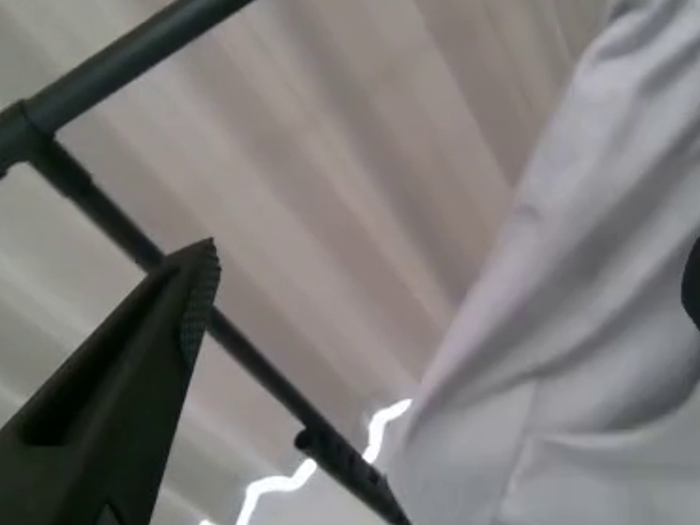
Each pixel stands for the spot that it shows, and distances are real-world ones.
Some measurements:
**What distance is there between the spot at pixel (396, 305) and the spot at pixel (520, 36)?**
60.6cm.

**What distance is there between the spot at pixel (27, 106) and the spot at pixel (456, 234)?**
97.6cm.

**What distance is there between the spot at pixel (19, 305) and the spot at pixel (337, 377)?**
66.0cm.

